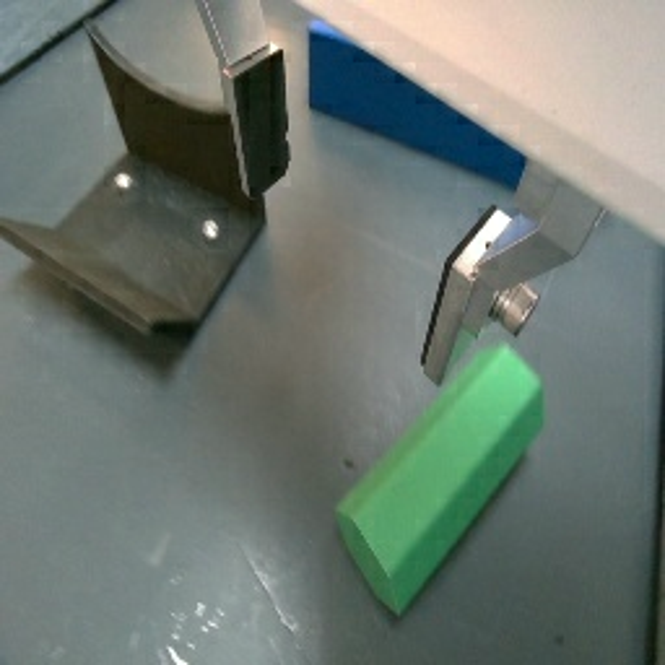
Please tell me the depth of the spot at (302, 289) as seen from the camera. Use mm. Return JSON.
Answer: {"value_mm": 256}
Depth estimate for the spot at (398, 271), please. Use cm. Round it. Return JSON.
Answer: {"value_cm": 26}
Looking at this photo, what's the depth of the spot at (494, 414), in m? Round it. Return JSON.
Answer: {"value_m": 0.18}
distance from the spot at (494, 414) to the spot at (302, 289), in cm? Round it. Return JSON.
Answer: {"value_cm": 13}
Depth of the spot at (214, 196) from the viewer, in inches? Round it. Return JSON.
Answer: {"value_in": 11}
